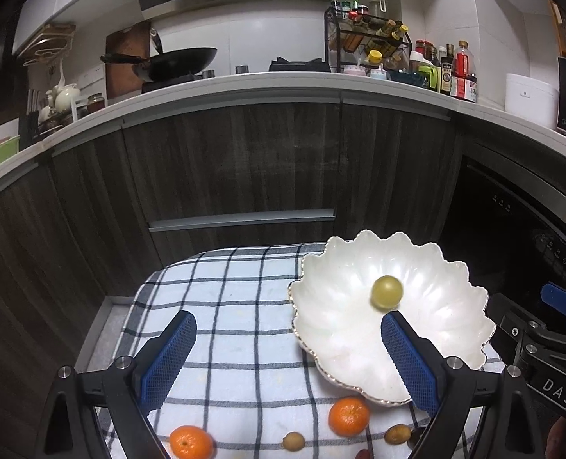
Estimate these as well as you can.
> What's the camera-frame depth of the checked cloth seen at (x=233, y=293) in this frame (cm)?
36.7
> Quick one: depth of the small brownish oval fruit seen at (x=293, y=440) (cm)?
16.8
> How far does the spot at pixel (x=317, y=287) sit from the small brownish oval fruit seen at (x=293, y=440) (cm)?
21.4
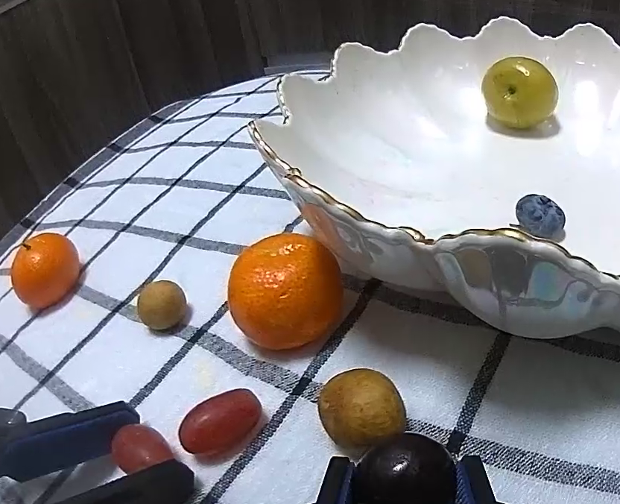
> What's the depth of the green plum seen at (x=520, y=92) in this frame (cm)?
24.4
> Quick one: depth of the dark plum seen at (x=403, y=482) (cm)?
9.8
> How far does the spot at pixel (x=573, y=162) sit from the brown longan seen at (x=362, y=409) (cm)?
20.0
